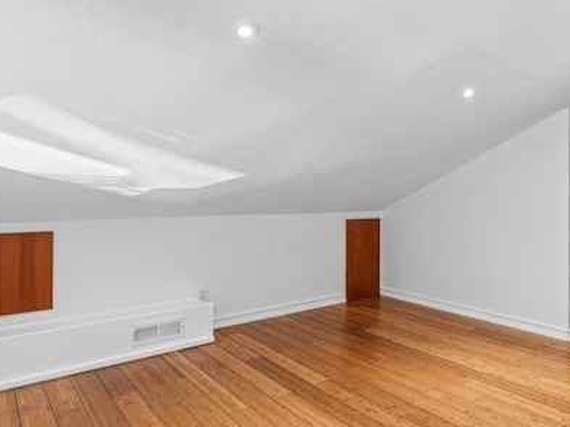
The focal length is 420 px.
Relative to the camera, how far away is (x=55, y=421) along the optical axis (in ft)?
9.45

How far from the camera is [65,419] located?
291 cm

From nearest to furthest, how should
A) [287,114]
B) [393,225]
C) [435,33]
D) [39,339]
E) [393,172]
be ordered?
1. [435,33]
2. [287,114]
3. [39,339]
4. [393,172]
5. [393,225]

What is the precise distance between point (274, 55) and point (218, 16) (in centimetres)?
40

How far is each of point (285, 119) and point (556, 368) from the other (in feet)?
9.67

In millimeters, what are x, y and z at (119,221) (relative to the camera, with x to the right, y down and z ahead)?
(-1482, 68, 4104)

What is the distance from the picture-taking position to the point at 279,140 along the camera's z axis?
3.17 meters

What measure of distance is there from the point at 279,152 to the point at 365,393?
75.8 inches

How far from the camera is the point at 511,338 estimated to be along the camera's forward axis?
3.92m

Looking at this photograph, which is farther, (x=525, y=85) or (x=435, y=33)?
(x=525, y=85)

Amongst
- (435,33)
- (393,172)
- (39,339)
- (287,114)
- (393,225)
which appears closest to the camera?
(435,33)

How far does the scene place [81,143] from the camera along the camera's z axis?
8.92ft

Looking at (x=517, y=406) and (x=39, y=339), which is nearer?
(x=517, y=406)

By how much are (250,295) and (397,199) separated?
2329mm

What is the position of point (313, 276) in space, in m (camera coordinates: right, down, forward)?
(0.40, 0.81, 5.39)

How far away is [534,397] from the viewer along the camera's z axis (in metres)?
2.73

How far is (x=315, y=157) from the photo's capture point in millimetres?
3635

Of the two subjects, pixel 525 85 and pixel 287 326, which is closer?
pixel 525 85

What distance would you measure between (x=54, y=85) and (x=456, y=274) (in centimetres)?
438

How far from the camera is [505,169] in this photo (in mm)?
4268

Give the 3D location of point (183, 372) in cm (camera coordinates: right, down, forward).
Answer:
(-78, 128, 355)

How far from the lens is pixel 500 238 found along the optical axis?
435cm

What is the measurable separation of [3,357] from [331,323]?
113 inches
